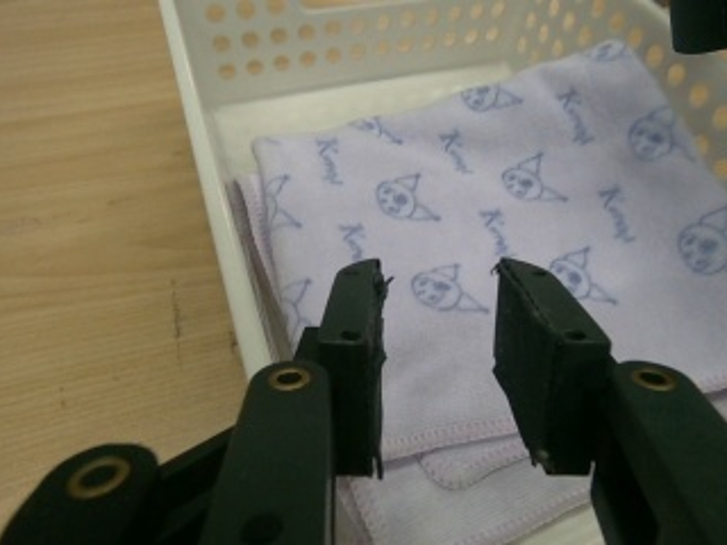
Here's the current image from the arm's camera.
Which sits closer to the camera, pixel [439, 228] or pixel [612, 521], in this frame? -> pixel [612, 521]
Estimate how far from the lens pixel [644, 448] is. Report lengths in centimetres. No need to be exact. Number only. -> 6
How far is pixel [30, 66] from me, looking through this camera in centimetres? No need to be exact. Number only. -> 29
